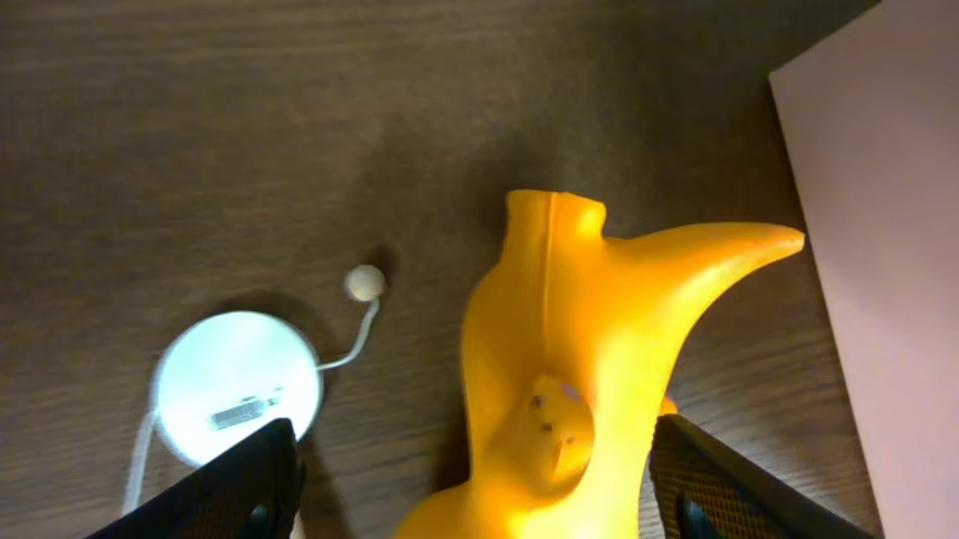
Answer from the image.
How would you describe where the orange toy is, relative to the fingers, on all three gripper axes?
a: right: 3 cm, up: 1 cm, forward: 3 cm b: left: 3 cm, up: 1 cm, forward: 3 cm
a
